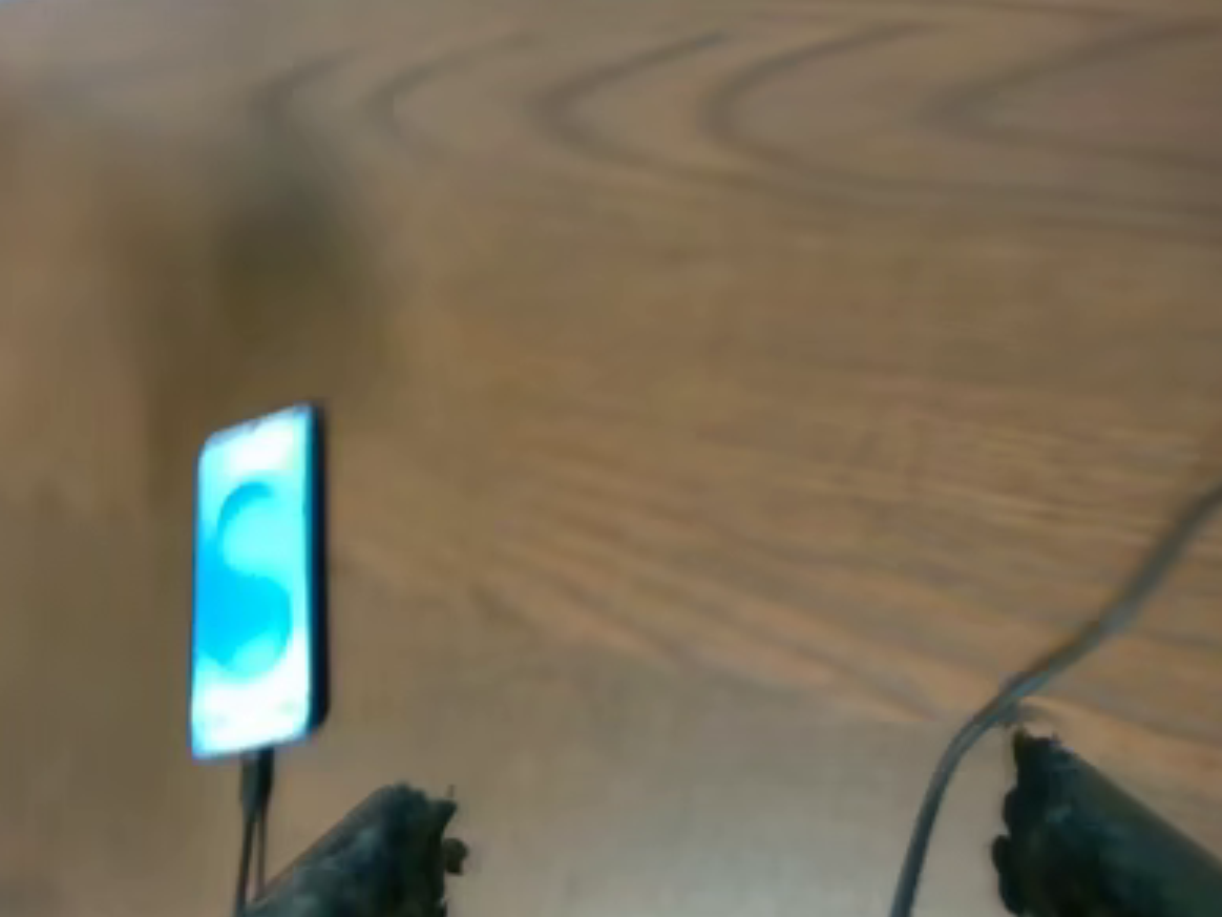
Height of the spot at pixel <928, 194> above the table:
0 in
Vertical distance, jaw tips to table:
11 in
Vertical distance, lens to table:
15 in
